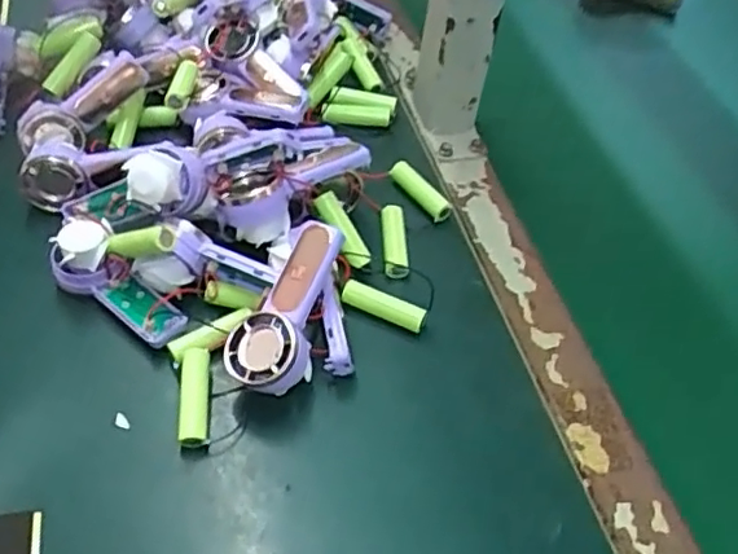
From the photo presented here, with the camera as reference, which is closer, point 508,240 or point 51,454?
point 51,454

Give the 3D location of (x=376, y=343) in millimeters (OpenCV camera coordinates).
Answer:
(4, 39, 425)

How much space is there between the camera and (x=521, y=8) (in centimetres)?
67.9

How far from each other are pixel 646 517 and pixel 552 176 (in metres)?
0.366

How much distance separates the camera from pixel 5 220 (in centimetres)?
46.6

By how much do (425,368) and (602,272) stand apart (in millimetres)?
306

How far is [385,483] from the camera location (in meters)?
0.371

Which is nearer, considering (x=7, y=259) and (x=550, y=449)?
(x=550, y=449)

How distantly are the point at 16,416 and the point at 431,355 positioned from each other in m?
0.227

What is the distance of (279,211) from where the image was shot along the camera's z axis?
439mm

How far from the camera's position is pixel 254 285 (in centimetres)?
41.9

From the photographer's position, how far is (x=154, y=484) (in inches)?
14.22

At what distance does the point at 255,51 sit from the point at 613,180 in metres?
0.326

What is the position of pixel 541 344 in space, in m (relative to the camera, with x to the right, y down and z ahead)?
(0.102, 0.040, 0.429)

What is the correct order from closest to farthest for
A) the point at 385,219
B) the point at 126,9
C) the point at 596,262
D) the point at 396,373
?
the point at 396,373 < the point at 385,219 < the point at 126,9 < the point at 596,262

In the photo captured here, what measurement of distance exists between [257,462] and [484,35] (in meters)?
0.317

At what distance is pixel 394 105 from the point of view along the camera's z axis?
550 mm

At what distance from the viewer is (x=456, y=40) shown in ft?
1.627

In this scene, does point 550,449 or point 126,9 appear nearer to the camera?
point 550,449

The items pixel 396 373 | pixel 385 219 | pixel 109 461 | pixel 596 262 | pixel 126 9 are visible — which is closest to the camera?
pixel 109 461

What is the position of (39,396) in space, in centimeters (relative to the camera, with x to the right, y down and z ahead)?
(-17.6, 6.4, 39.0)

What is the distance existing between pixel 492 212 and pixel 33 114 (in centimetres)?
31.9

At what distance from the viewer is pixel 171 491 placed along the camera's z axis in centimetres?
36.0
